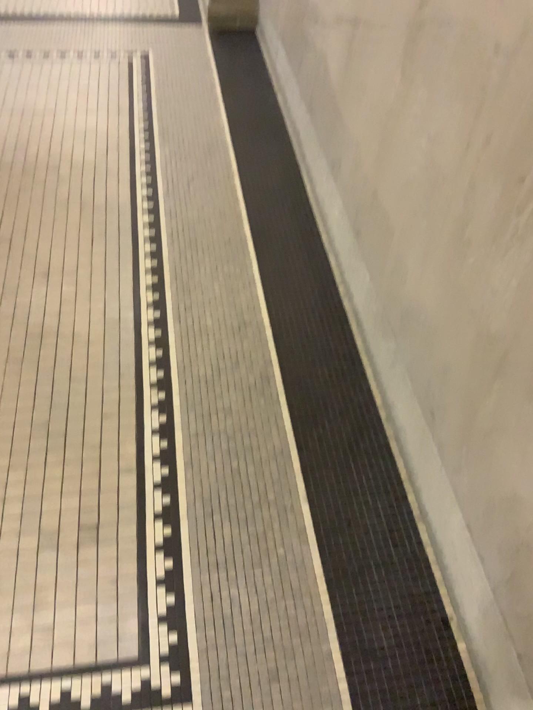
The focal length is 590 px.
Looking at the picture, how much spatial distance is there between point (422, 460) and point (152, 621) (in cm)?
73

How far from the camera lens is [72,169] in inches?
91.7

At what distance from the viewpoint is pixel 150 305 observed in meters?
1.90

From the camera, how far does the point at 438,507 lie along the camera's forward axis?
1.37 metres

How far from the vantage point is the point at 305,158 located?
7.62 feet

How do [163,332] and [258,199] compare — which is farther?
[258,199]

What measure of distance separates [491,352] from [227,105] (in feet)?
6.83

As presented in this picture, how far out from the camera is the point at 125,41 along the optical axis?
3051mm

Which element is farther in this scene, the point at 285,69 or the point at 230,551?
the point at 285,69

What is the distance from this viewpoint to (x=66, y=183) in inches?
89.3

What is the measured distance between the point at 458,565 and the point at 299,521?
0.38m

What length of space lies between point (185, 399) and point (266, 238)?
76 cm

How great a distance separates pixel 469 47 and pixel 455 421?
0.72m

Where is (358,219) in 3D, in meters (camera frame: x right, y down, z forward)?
(0.27, -0.40, 1.76)

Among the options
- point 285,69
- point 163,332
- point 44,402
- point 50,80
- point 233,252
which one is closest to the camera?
point 44,402

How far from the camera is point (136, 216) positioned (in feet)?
7.13

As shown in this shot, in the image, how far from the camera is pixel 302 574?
1.38 meters

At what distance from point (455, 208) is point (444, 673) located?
3.24ft

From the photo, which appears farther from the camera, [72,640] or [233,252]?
[233,252]

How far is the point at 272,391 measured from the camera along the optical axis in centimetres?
171

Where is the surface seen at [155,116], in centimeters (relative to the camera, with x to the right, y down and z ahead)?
(-50, -105, 262)

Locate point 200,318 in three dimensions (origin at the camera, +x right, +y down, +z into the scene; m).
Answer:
(-0.21, -0.11, 1.87)

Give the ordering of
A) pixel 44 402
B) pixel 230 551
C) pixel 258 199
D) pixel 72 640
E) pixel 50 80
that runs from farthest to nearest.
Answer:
pixel 50 80 → pixel 258 199 → pixel 44 402 → pixel 230 551 → pixel 72 640
